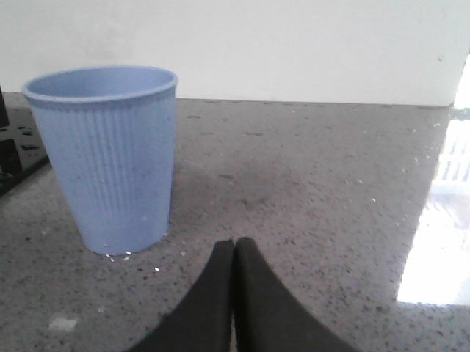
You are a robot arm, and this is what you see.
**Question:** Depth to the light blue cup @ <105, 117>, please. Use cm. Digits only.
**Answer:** 18.1

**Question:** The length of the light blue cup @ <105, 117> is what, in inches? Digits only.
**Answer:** 4.8

